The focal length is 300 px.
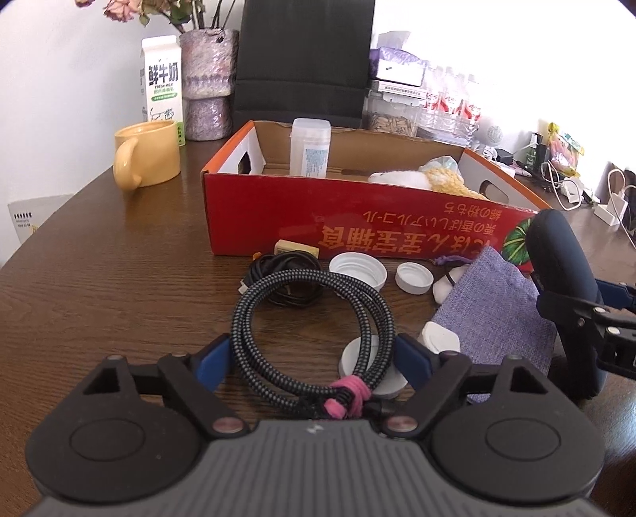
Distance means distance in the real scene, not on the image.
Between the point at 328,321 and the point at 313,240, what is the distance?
0.07m

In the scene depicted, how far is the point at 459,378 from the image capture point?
7.8cm

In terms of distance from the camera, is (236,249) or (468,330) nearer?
(468,330)

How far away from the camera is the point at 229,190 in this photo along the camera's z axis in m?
0.20

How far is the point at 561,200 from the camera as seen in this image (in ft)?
1.82

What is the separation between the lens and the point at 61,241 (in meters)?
0.23

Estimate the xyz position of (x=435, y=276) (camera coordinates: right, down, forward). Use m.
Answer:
(0.100, 0.009, 0.235)

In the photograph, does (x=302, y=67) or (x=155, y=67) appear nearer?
(x=155, y=67)

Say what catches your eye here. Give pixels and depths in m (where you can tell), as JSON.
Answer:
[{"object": "desk", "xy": [99, 278], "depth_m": 0.198}, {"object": "braided cable coil", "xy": [314, 318]}]

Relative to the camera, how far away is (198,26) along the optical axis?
1.317 feet

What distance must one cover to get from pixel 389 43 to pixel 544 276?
57.6 cm

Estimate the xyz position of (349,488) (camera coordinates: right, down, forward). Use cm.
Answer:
(0.6, 3.9, 4.1)

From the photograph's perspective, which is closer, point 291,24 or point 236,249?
point 236,249

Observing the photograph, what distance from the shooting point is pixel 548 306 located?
145 millimetres

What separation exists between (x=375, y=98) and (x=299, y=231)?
438 mm

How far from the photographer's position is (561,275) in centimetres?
13.5

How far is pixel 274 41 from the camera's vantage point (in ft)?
1.46

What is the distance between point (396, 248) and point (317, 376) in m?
0.13
